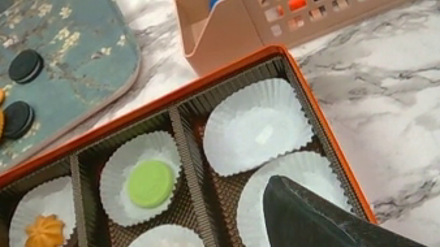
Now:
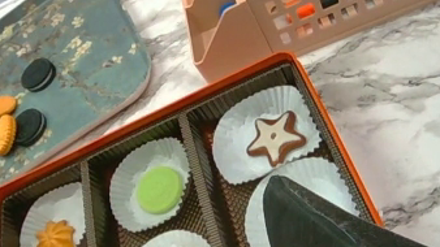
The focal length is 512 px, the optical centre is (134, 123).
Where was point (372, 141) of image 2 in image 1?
[363, 134]
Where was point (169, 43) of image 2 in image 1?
[159, 35]
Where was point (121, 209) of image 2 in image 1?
[112, 204]
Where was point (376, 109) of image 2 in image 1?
[367, 103]
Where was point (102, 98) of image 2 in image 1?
[91, 90]
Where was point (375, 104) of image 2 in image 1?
[366, 97]
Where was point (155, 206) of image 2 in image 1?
[146, 200]
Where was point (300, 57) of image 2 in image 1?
[291, 50]
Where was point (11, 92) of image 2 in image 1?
out of view
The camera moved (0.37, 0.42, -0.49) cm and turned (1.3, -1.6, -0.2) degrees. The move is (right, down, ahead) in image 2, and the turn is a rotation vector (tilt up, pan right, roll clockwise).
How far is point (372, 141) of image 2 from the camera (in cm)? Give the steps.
In image 1: (363, 134)
Lens distortion: small
Corrected for the turn = (363, 134) rotated by (-1.3, 1.6, 0.2) degrees = (381, 147)
Parallax in x = 381 − 372 = 9 px, too small to triangulate
Depth by eye ≈ 39.7 cm
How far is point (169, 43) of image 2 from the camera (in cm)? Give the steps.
In image 1: (159, 35)
Lens distortion: small
Corrected for the turn = (159, 35) rotated by (-1.3, 1.6, 0.2) degrees = (174, 47)
Parallax in x = 174 − 169 = 5 px, too small to triangulate
Depth by eye ≈ 57.7 cm
